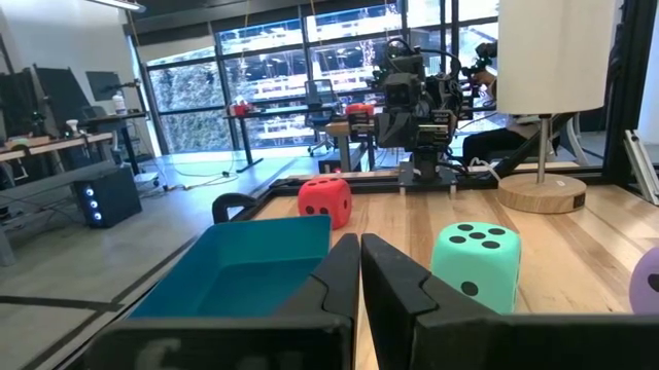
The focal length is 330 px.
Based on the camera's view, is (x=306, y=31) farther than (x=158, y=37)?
No

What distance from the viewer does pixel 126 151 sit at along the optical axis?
14.867 feet

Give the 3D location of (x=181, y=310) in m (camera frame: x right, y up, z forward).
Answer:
(-0.179, -0.145, 0.393)

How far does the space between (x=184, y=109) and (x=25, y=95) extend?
2.038 m

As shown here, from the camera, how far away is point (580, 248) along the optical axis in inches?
17.90

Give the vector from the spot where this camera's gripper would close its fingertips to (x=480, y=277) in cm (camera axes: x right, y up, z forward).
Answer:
(13.8, -7.0, 22.0)

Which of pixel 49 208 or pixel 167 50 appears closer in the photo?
pixel 49 208

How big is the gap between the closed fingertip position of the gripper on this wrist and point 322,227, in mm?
386

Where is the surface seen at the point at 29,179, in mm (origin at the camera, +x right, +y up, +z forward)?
(-2666, 77, 2910)

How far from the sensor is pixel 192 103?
16.227 feet

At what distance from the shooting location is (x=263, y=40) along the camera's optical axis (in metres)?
4.485

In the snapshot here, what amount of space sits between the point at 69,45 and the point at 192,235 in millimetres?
3099

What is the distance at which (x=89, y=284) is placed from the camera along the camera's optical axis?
2201 mm

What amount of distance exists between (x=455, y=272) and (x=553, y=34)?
401 mm

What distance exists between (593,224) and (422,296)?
1.950 feet

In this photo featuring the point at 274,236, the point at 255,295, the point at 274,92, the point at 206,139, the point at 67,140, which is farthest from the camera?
the point at 206,139

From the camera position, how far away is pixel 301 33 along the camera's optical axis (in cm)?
436.0

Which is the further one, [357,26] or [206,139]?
[206,139]

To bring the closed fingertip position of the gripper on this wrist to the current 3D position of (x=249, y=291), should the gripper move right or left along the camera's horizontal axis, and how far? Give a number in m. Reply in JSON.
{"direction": "left", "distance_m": 0.119}

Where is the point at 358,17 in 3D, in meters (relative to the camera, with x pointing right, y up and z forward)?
(0.342, 2.139, 4.166)

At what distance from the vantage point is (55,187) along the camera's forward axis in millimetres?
2916

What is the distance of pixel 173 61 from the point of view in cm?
479.1

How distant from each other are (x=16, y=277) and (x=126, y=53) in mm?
3413

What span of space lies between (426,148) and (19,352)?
2.170 m

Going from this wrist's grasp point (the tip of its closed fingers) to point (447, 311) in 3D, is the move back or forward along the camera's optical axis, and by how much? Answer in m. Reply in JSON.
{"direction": "back", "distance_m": 0.050}

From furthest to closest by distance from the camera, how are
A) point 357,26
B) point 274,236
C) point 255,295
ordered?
1. point 357,26
2. point 274,236
3. point 255,295

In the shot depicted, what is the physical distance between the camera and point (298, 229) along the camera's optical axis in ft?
1.637
